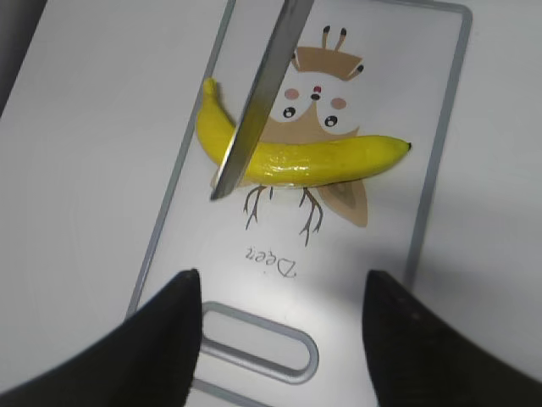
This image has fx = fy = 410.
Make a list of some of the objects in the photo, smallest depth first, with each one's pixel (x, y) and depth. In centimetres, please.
1. yellow banana: [349, 158]; 32.2 cm
2. white cutting board: [267, 269]; 35.0 cm

